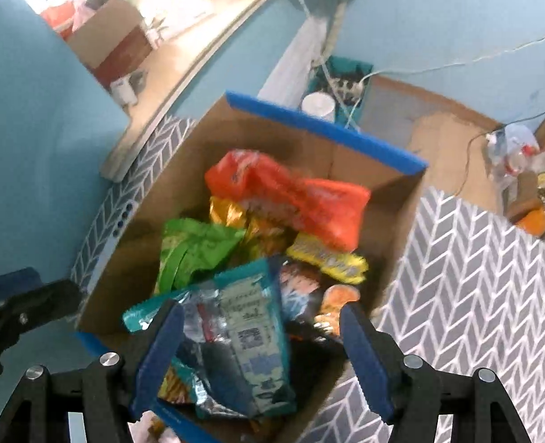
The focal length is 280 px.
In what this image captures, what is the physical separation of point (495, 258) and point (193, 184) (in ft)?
1.254

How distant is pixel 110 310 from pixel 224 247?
6.21 inches

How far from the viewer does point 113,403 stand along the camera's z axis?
0.053 meters

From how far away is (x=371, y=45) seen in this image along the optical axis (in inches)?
40.68

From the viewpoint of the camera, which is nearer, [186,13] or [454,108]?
[186,13]

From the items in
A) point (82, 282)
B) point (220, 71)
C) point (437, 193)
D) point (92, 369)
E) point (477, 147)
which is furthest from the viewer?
point (477, 147)

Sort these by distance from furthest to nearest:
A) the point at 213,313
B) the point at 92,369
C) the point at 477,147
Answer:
the point at 477,147 → the point at 213,313 → the point at 92,369

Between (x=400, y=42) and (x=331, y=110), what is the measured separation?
53.3cm

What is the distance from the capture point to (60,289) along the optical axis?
0.103 meters

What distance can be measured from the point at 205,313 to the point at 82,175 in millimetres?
334

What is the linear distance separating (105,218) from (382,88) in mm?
1362

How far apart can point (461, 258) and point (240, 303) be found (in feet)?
0.901

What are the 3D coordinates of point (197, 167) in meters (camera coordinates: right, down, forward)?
(-0.082, -0.060, 0.295)

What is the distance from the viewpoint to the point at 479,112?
1016 millimetres

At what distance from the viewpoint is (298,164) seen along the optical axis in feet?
1.114

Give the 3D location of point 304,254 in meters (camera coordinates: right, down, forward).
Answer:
(0.024, 0.024, 0.205)

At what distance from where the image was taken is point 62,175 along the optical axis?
30.6 cm

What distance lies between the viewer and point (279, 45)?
77.3cm

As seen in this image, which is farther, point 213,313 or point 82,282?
point 82,282

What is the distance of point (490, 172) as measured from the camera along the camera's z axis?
98.3 centimetres

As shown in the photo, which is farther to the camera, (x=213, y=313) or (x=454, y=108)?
(x=454, y=108)

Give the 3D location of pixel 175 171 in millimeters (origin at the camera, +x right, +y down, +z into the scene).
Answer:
(-98, -52, 266)

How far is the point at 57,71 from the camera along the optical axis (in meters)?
0.234
